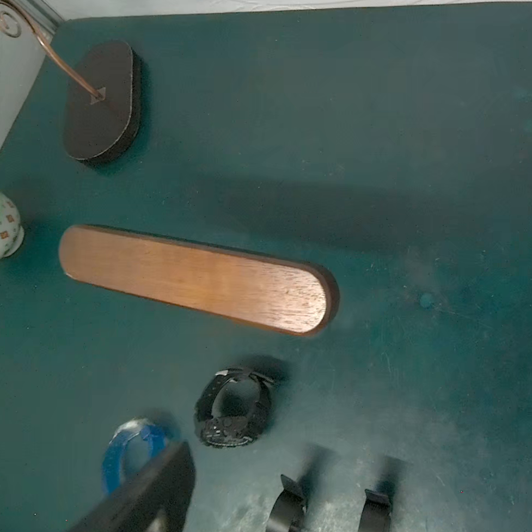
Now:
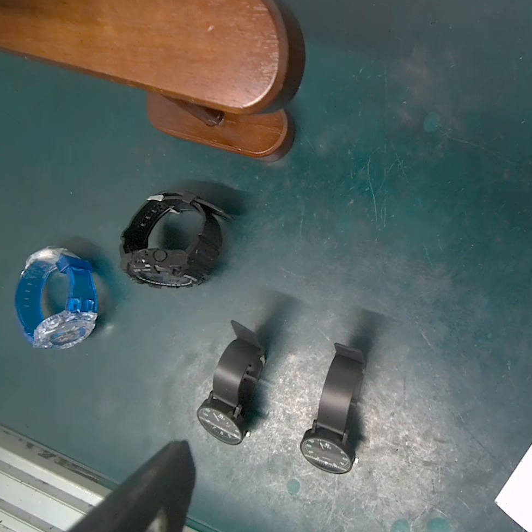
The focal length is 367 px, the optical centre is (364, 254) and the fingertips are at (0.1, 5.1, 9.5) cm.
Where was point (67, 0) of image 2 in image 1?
[202, 276]
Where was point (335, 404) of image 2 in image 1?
out of view
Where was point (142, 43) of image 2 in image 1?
[244, 297]
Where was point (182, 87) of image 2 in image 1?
[266, 321]
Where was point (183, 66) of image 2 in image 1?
[268, 309]
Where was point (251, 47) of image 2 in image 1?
[310, 298]
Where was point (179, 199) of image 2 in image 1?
[240, 373]
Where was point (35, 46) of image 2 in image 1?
[175, 299]
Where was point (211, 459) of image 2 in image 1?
out of view
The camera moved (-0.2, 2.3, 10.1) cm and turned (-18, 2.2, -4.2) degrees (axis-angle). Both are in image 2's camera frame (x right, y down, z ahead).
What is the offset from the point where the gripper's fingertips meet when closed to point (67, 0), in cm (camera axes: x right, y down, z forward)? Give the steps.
Match in image 1: (202, 276)
Lens distortion: small, but non-square pixels can throw off triangulation
Estimated depth: about 15.8 cm
Right of the camera: about -12.9 cm
Down from the camera: about -10.2 cm
Offset = (right, down, depth) - fingertips = (-12.9, -10.2, 15.8) - (0.1, 5.1, 9.5) = (-13.0, -15.3, 6.3) cm
Between the fingers? no
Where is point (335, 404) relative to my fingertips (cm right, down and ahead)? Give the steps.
Match in image 1: out of view, so can't triangulate
Estimated depth: about 25.0 cm
Right of the camera: about -2.0 cm
Down from the camera: about 9.6 cm
Offset = (right, down, depth) - fingertips = (-2.0, 9.6, 25.0) - (0.1, 5.1, 9.5) = (-2.1, 4.5, 15.5) cm
Between the fingers? no
